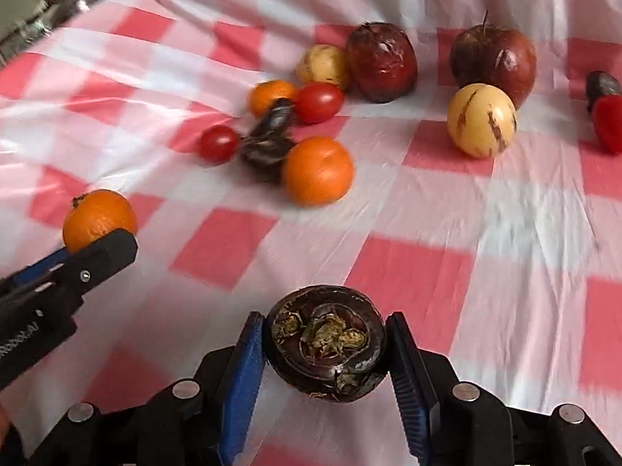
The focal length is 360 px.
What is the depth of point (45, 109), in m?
0.24
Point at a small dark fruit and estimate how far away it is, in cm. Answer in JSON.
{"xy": [602, 84], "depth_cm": 18.2}
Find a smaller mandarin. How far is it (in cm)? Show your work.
Position in the image: (269, 96)
Endpoints: (247, 107), (290, 82)
Size in the image = √((290 − 247)² + (107 − 82)²) = 50 px
Physical size ≈ 4.1 cm
Distance = focal length × physical size ÷ size in the image = 360 × 4.1 ÷ 50 = 29.5 cm
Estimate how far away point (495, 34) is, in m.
0.20
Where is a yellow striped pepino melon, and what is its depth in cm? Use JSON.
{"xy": [322, 66], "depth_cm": 27.1}
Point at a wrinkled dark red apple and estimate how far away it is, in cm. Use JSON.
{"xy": [380, 61], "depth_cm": 24.0}
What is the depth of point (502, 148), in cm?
18.7
